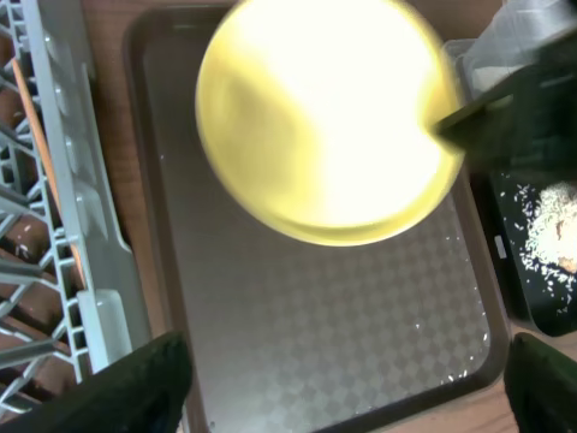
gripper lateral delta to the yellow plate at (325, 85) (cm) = 1.3 to the left
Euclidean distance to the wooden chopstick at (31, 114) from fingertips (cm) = 31.9
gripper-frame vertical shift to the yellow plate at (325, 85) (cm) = 3.1 up
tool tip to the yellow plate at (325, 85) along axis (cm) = 23.5
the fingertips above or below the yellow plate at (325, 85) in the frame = below
